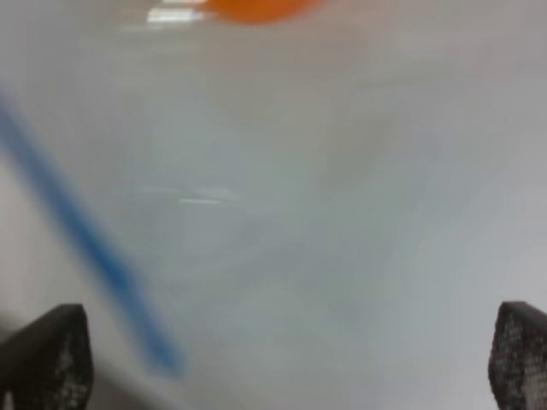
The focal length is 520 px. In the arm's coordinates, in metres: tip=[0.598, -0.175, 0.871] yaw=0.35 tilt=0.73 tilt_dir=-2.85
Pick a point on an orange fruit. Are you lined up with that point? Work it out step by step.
Orange fruit: at (251, 16)
Spot straight below the gripper: (488, 196)
Offset right in the image ≈ -0.126 m
Offset up in the image ≈ 0.066 m
Image right, in the arm's axes = (cos(yaw), sin(yaw)) = (cos(0.35), sin(0.35)) = (0.939, 0.343)
Image up, in the arm's axes = (-sin(yaw), cos(yaw)) = (-0.343, 0.939)
Move = offset right * image right + offset up * image up = -0.126 * (0.939, 0.343) + 0.066 * (-0.343, 0.939) = (-0.141, 0.019) m
Target = tip + move = (0.598, -0.175) + (-0.141, 0.019) = (0.457, -0.156) m
Length of the move = sqrt((-0.141)^2 + 0.019^2) = 0.142 m
Lined up (within 0.02 m)? 0.142 >= 0.02, so no
